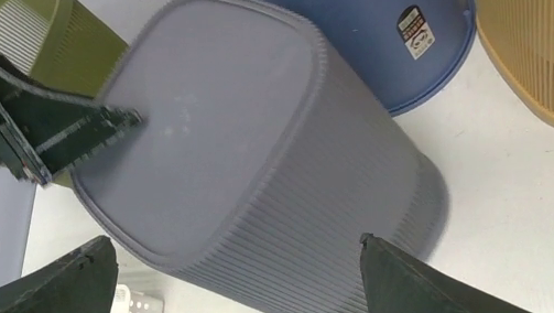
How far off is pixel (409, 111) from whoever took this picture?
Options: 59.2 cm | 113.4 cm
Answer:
59.2 cm
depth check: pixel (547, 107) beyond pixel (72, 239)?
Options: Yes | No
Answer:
No
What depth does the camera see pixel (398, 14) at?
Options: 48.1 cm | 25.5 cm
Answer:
48.1 cm
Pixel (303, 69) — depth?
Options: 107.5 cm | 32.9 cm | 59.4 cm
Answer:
32.9 cm
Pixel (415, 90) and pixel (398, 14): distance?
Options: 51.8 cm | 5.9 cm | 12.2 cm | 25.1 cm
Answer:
12.2 cm
